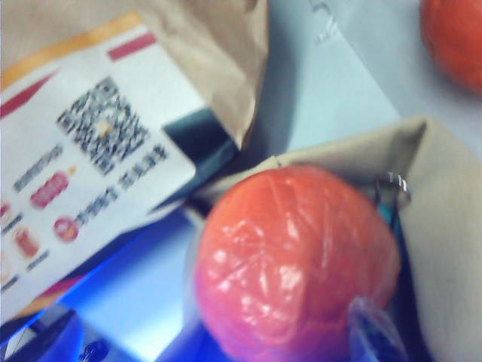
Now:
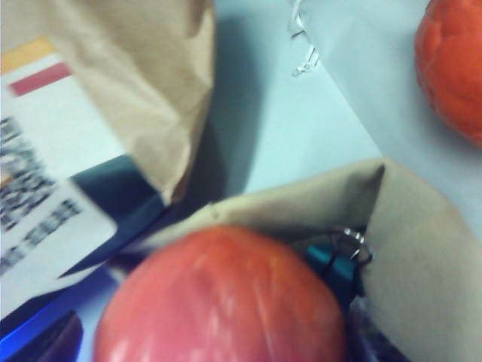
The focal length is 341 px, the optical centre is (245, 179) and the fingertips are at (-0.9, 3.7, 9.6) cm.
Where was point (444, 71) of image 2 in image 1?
[441, 29]
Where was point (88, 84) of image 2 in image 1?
[172, 50]
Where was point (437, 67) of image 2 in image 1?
[437, 25]
